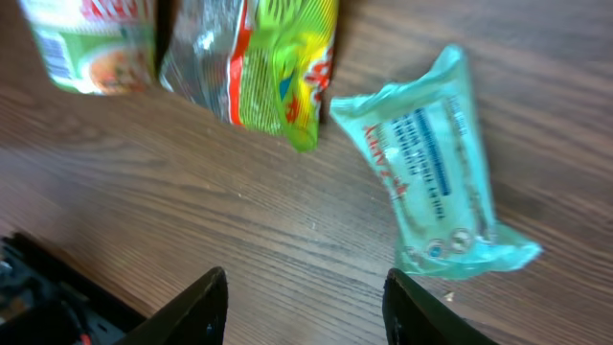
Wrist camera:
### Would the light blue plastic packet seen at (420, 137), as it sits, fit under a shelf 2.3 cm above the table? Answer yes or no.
no

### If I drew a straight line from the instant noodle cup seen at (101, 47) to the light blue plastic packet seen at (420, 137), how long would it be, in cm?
21.2 cm

